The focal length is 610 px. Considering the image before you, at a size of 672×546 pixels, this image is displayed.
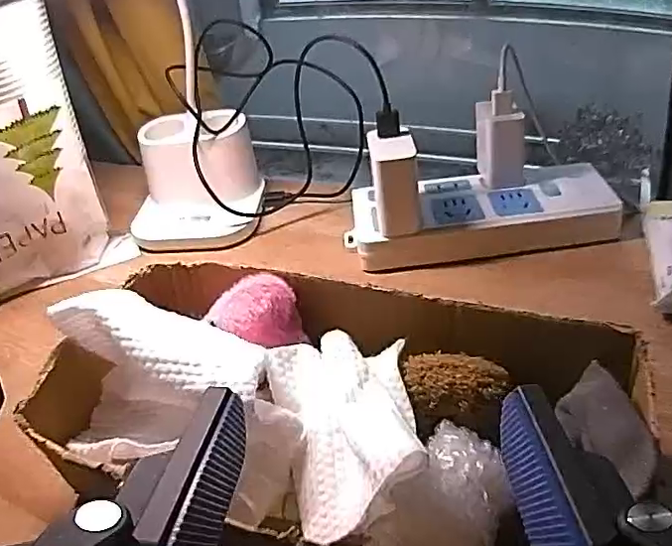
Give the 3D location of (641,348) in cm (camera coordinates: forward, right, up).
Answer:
(23.3, 12.8, -3.3)

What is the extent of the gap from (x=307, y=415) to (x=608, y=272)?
23.6cm

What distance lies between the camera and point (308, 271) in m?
0.422

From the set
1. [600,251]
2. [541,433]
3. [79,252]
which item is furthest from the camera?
[79,252]

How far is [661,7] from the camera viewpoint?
43.6 centimetres

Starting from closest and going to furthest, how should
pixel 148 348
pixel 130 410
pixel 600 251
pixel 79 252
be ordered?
pixel 148 348 → pixel 130 410 → pixel 600 251 → pixel 79 252

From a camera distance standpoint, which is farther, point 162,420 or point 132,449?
point 162,420

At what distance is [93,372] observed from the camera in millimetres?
294

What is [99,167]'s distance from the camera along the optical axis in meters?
0.587

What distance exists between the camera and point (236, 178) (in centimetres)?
47.0

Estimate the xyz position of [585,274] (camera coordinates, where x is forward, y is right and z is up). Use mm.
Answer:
(378, 163, -2)

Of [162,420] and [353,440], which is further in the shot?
[162,420]

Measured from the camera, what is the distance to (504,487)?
221mm

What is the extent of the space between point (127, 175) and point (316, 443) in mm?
414

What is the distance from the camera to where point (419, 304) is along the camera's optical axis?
27.8cm

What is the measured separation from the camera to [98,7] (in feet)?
1.475

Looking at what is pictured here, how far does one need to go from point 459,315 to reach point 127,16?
0.365m

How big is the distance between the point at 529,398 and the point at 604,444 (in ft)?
0.410

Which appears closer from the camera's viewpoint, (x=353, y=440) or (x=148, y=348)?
(x=353, y=440)

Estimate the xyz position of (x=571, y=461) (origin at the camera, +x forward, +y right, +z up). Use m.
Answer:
(0.090, 0.037, -0.031)

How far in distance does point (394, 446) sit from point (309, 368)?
76mm

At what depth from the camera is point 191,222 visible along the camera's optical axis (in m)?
0.463

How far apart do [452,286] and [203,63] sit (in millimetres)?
263
